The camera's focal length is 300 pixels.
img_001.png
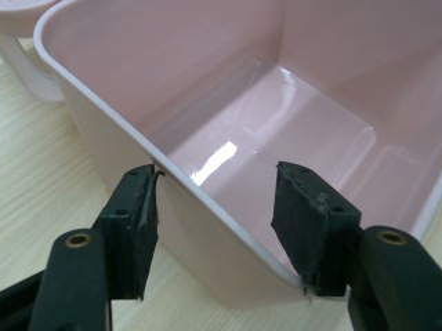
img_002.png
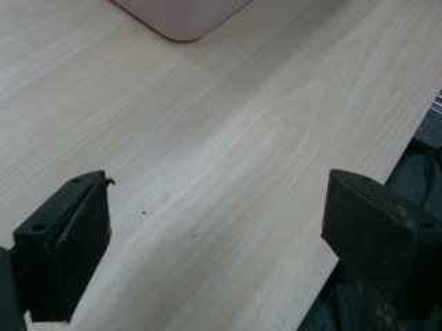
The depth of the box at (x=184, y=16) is 0.176 m.
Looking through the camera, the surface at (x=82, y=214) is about 0.074 m away.
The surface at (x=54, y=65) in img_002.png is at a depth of 0.175 m.
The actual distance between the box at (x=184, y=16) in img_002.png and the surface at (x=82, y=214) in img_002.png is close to 0.144 m.
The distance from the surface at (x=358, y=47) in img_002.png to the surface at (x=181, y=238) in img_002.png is 0.182 m.
